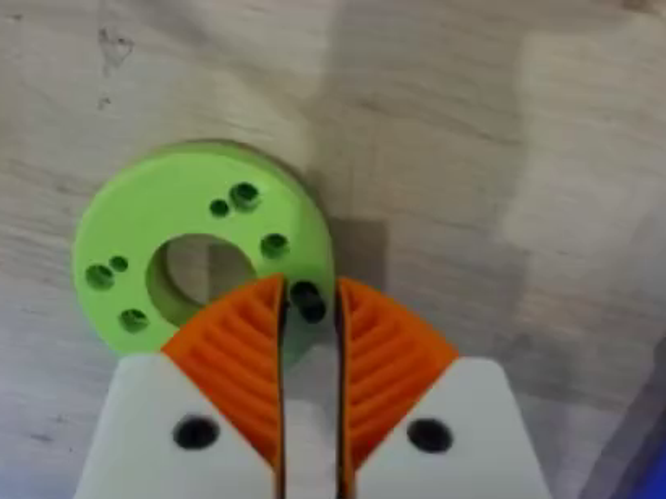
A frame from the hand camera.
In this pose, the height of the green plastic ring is 1 inch.
